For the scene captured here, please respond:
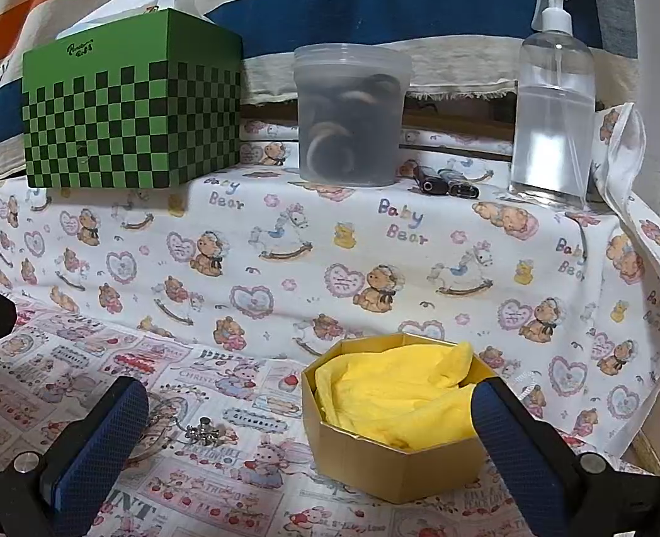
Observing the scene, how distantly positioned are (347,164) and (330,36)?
14.4 cm

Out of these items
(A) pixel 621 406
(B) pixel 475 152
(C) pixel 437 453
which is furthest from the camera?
(B) pixel 475 152

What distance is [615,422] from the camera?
0.266 metres

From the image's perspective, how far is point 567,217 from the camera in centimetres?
24.4

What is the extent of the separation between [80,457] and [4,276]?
0.470 meters

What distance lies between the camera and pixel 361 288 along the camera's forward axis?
28.4cm

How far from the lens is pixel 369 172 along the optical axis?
0.279 meters

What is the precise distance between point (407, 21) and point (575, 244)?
0.755 ft

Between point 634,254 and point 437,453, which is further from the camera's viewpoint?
point 634,254

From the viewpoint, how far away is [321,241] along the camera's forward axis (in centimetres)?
27.5

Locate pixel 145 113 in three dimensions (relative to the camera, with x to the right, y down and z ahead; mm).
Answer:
(-130, -110, 236)

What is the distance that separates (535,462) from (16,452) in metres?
0.276

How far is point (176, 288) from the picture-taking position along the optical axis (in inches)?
12.32

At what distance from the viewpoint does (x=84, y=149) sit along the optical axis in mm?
255

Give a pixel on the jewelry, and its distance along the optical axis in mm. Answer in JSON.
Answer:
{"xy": [201, 432], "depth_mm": 224}

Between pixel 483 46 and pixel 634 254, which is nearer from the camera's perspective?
pixel 634 254

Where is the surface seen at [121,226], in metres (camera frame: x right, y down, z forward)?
(-0.182, -0.037, 0.302)

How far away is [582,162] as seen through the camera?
259 mm
